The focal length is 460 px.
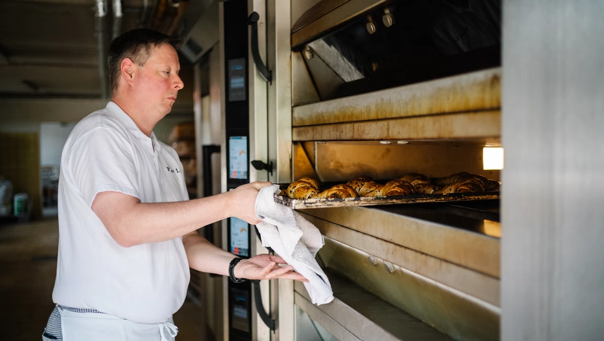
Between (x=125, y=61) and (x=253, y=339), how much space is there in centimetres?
150

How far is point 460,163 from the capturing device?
84.8 inches

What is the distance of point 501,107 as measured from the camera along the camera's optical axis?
872mm

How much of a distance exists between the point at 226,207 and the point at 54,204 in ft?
43.8

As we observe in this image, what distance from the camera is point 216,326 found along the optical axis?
145 inches

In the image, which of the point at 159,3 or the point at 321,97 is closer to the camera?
the point at 321,97

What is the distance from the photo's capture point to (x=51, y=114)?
1170 centimetres

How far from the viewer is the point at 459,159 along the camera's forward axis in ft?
7.06

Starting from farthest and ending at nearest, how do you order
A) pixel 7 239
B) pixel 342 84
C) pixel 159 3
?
pixel 7 239, pixel 159 3, pixel 342 84

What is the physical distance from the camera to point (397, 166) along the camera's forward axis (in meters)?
2.11

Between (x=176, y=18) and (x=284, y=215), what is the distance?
3.22 meters

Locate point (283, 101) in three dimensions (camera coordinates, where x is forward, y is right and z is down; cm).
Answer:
(201, -8, -30)

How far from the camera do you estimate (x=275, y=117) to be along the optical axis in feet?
6.72

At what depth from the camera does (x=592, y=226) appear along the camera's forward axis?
969mm

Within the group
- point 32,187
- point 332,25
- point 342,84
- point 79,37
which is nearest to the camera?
point 332,25

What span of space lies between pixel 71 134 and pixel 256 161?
79 centimetres

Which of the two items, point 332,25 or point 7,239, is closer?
point 332,25

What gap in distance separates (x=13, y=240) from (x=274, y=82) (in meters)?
9.25

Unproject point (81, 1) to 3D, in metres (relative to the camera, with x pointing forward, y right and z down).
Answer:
(4.73, -2.29, -1.76)

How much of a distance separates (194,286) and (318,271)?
13.6ft

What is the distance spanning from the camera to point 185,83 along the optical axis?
30.6 ft

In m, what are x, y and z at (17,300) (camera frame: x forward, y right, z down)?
(5.39, -3.37, 1.53)

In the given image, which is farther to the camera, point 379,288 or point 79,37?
point 79,37
